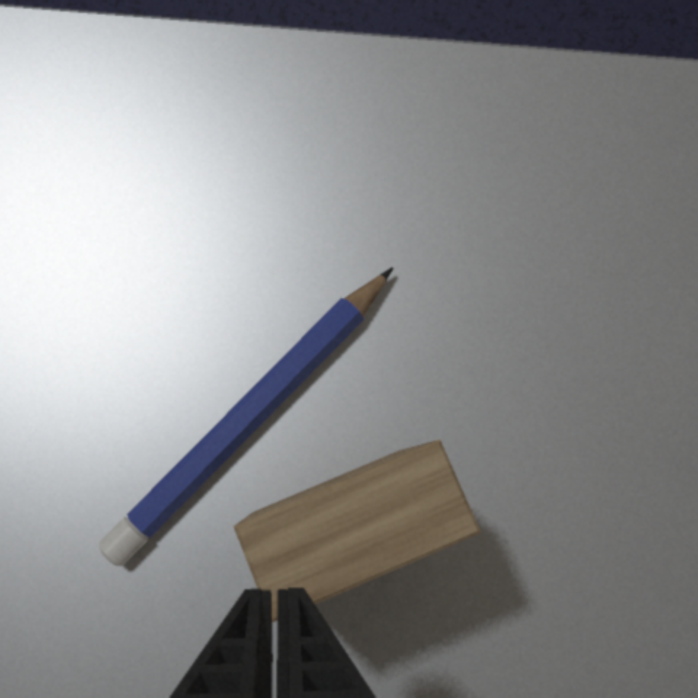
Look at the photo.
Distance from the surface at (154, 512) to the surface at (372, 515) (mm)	82 millimeters
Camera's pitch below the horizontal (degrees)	80 deg
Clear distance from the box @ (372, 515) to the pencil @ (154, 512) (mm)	16 millimeters
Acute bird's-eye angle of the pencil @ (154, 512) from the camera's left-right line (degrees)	46 deg
